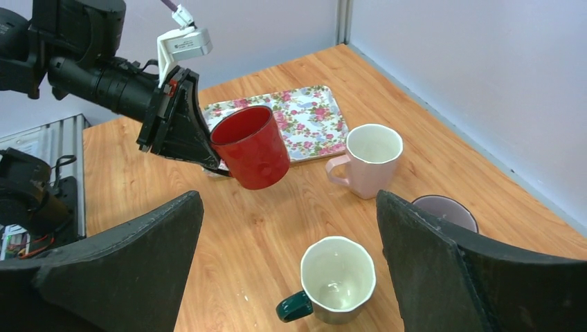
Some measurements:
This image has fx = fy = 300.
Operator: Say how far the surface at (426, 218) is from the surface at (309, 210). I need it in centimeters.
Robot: approx. 40.8 centimeters
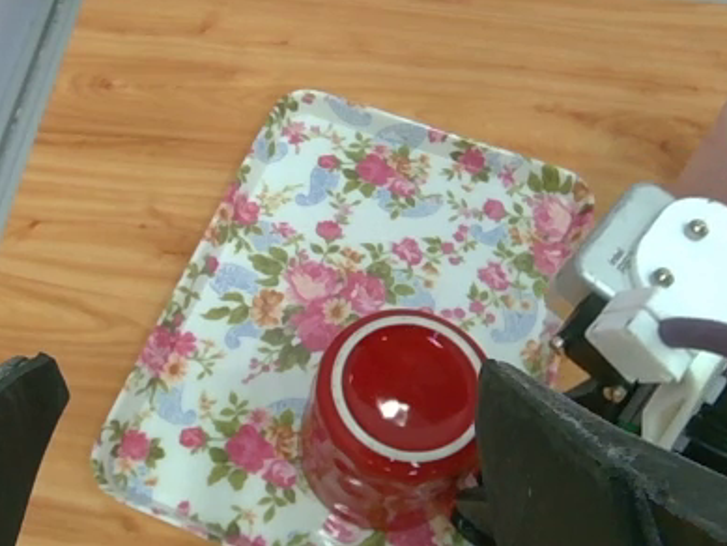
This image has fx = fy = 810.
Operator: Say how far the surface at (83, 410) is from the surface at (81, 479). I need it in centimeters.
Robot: approx. 3.9 centimeters
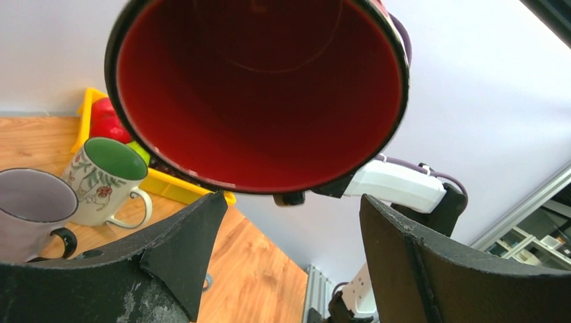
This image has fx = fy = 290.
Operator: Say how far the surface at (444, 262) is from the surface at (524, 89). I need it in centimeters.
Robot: approx. 92.2 centimeters
